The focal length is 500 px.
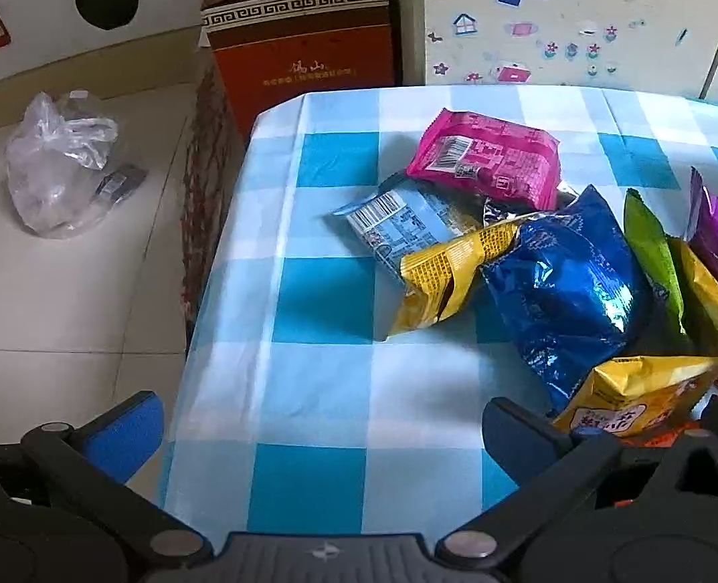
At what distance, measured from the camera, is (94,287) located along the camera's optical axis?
634 millimetres

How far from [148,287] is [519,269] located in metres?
0.544

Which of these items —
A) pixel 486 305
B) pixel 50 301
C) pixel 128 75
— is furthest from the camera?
pixel 128 75

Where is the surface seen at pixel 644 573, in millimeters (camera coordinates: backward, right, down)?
(-47, 36, 35)

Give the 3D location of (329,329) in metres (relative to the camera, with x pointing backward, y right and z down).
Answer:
(-0.265, -0.016, 0.020)

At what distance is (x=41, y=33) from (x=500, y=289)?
98.6 centimetres

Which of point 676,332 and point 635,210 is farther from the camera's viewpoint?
point 635,210

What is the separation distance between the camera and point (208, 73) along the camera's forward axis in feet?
2.715

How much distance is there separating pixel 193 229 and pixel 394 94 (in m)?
0.374

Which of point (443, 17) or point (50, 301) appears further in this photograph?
point (50, 301)

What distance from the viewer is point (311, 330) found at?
0.870 feet

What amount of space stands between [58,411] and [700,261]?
667 millimetres

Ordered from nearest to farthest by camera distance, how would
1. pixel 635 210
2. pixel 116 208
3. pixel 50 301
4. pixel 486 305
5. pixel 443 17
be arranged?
pixel 635 210
pixel 486 305
pixel 443 17
pixel 50 301
pixel 116 208

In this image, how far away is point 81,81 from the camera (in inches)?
32.71

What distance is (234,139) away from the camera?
722mm

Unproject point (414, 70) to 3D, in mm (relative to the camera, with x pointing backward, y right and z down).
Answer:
(-378, 47, -180)

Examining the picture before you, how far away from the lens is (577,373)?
214 mm

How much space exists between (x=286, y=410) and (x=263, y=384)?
2.0 centimetres

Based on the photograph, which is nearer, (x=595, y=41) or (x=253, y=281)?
(x=253, y=281)

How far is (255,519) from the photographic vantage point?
8.46 inches

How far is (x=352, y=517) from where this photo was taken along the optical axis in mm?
213

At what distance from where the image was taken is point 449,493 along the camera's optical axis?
215mm

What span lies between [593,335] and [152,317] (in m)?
0.540
